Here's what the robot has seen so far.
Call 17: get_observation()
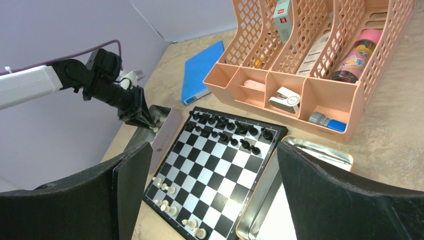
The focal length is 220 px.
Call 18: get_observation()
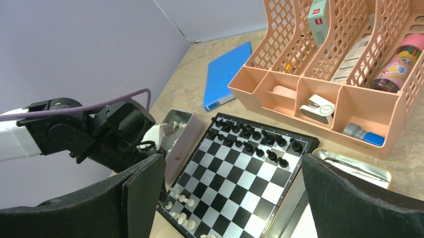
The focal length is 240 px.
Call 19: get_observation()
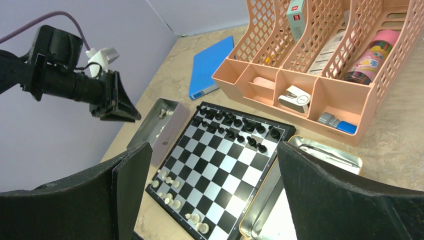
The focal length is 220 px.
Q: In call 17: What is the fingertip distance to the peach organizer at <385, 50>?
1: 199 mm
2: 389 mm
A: 2: 389 mm
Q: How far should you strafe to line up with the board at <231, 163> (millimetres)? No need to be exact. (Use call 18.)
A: left: 5 mm
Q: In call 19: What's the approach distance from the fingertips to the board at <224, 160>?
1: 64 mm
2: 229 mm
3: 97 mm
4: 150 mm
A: 4: 150 mm
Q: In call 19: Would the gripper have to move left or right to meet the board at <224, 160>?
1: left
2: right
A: 2: right
